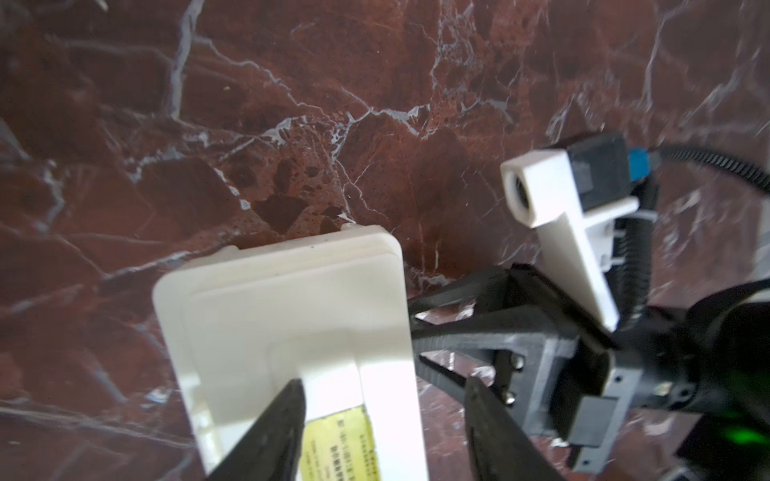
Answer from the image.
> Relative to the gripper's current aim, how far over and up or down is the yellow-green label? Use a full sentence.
Pointing the fingers straight at the yellow-green label calls for a shift of 1.8 centimeters to the left and 2.4 centimeters down.
